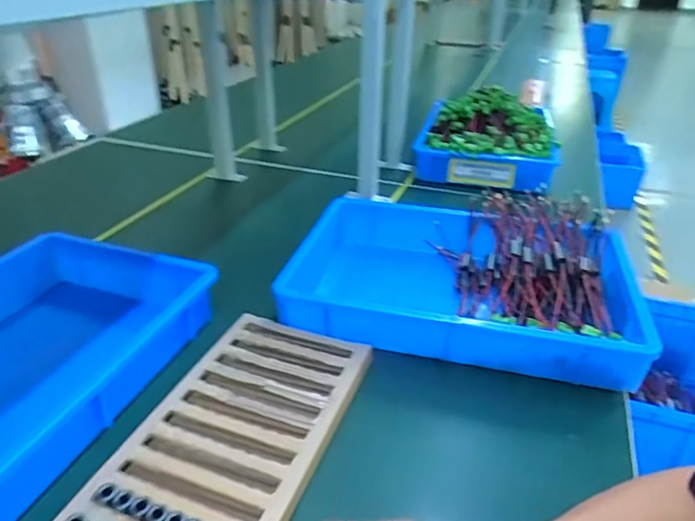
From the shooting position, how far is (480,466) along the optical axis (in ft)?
1.845

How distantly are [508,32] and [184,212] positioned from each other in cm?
204.8

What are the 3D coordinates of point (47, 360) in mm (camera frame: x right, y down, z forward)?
(-372, 123, 639)

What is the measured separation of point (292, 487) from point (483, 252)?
474 millimetres

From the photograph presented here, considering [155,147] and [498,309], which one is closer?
[498,309]

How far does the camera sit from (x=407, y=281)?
821mm

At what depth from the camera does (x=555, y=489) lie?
0.557 m

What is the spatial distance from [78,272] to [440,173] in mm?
684

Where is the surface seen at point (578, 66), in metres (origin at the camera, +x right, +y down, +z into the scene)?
(1.075, -0.904, 2.406)

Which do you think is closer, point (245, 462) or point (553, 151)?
point (245, 462)

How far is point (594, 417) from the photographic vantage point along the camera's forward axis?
1.825 ft

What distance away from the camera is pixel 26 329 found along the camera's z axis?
680mm

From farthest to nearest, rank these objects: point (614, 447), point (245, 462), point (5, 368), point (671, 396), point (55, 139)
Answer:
point (671, 396) → point (5, 368) → point (614, 447) → point (245, 462) → point (55, 139)

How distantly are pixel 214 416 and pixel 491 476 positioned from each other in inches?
11.95

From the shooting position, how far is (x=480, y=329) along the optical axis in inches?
22.41

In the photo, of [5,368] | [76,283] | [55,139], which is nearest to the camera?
[55,139]

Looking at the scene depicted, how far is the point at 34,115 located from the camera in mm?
366

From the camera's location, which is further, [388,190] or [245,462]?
[388,190]

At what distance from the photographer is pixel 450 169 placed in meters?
1.046

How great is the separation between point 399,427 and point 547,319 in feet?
0.754

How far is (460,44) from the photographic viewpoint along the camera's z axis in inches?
88.92

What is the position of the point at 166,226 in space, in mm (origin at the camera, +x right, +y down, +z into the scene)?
(-372, -70, 1061)

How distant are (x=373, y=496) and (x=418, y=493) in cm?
5.1
